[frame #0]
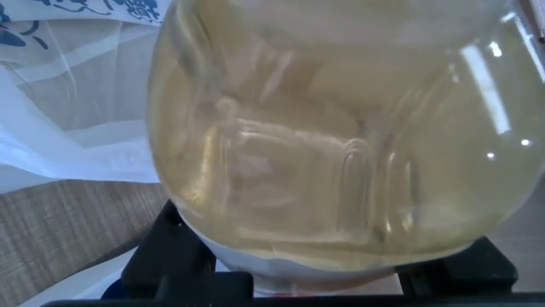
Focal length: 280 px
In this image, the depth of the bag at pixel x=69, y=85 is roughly 0.189 meters.
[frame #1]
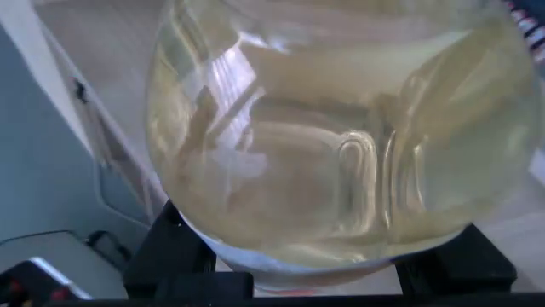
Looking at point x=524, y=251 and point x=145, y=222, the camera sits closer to point x=524, y=251.
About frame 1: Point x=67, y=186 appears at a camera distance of 1.029 meters.
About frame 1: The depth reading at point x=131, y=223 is 1.026 meters.
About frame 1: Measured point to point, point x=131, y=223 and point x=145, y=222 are 0.047 meters apart.
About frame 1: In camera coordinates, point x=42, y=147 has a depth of 1.070 meters.
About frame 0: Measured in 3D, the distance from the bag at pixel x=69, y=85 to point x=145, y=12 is 0.088 meters.
